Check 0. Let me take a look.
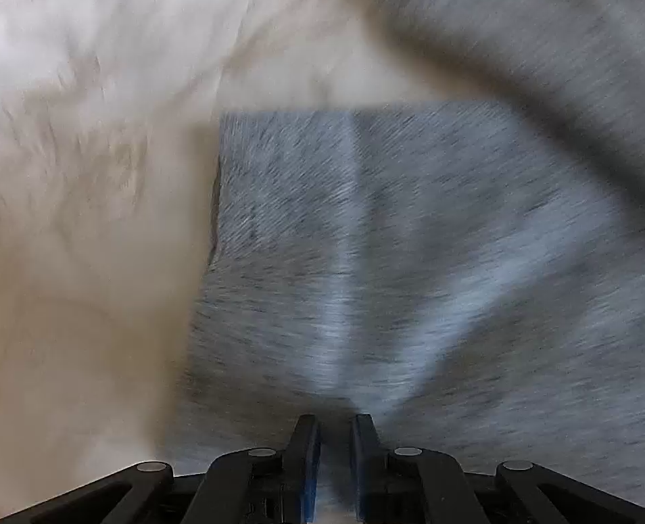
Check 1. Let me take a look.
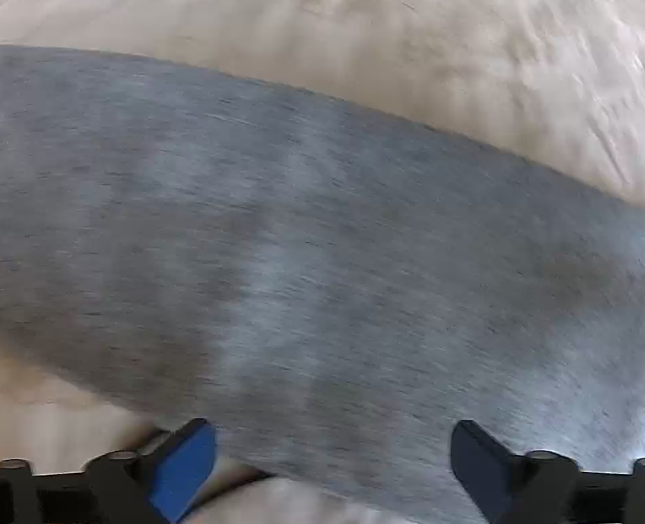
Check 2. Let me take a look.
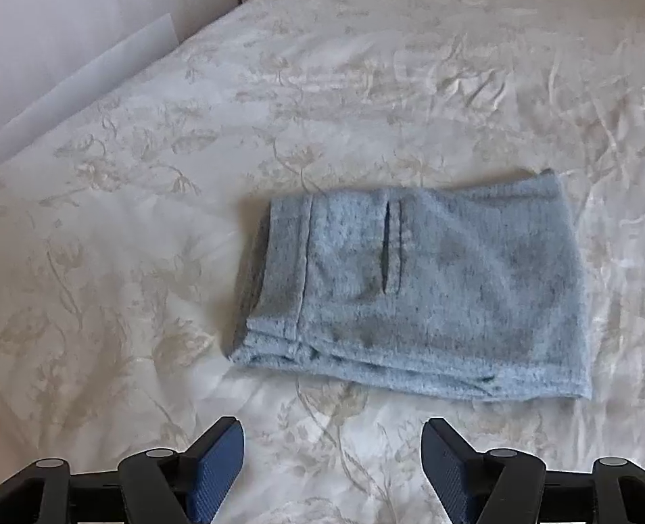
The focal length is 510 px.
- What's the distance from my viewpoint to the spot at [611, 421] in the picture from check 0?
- 0.149 m.
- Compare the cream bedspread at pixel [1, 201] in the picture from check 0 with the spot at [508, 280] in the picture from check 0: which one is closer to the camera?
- Looks like the spot at [508, 280] in the picture from check 0.
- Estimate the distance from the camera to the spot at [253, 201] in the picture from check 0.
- Close to 0.193 m.
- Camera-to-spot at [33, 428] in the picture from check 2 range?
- Roughly 0.332 m.
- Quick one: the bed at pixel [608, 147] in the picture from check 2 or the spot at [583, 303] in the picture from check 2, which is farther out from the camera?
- I'd go with the bed at pixel [608, 147] in the picture from check 2.
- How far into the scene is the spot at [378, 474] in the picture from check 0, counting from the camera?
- 0.098 m from the camera.
